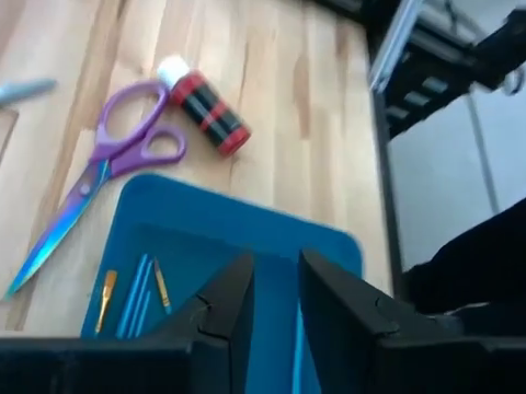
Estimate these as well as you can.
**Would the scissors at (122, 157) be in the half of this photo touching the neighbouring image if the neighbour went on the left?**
yes

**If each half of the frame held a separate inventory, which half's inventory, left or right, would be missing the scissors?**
right

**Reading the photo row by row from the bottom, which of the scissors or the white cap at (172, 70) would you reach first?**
the scissors

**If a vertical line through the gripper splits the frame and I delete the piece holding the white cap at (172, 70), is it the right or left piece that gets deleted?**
left

